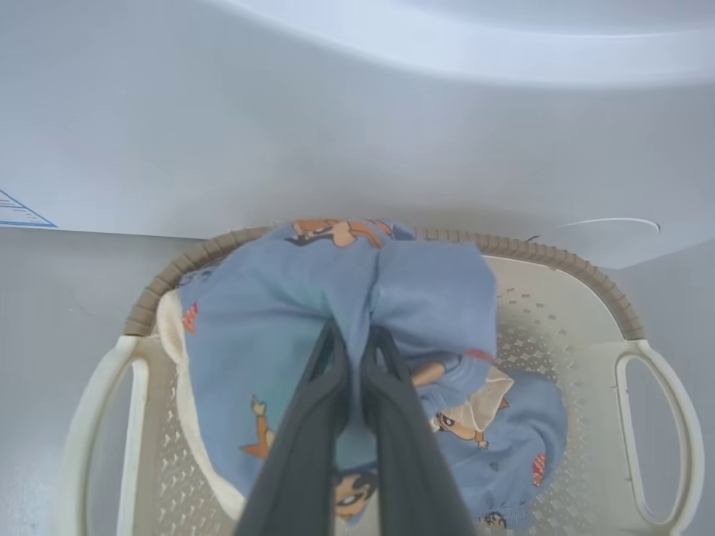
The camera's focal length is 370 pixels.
So how far away from us is the basket at (559, 257) in this picture?
A. 12 inches
B. 9 inches
Answer:
B.
Which object has the greater depth, pixel (455, 88) or pixel (107, 391)?
A. pixel (455, 88)
B. pixel (107, 391)
Answer:
B.
Estimate the distance from the camera to pixel (410, 156).
A. 13 inches
B. 52 inches
C. 26 inches
D. 7 inches
Answer:
D.
Of pixel (700, 334) and pixel (372, 69), is the latter farther from the camera?
A. No
B. Yes
Answer:
A.
Quick sanity check: pixel (488, 47) more than 7.4 inches out from the camera?
A. No
B. Yes
Answer:
A.
What distance is pixel (59, 45) from the camera at?
A. 4 inches
B. 8 inches
Answer:
A.
